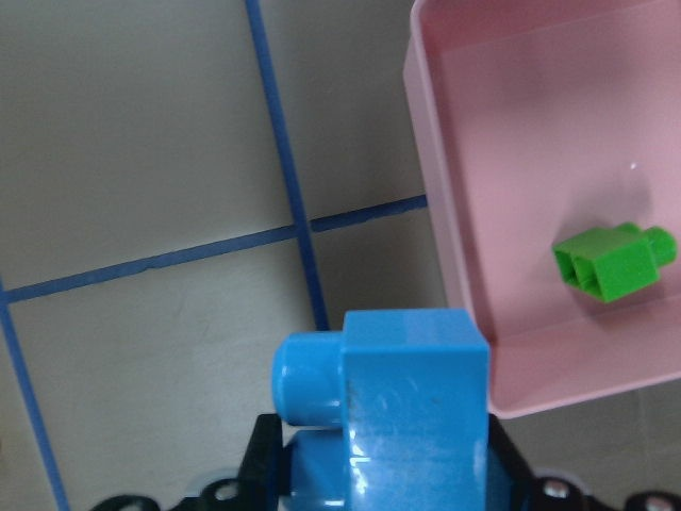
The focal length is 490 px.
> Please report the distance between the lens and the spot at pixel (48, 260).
37.8 centimetres
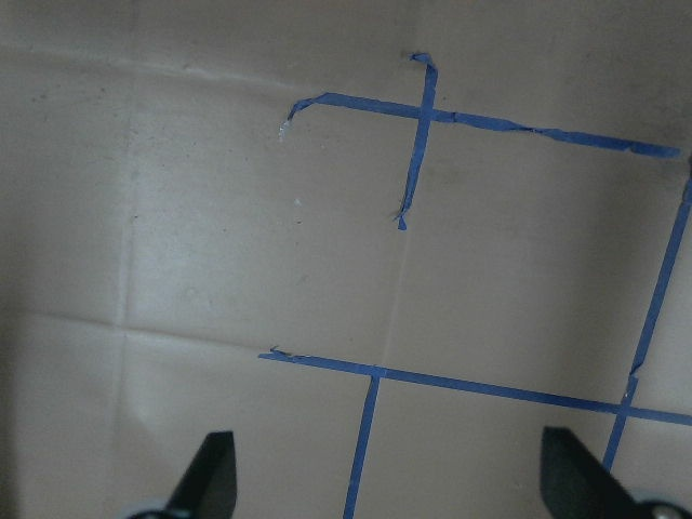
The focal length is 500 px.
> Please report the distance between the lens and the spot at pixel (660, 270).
45.1 centimetres
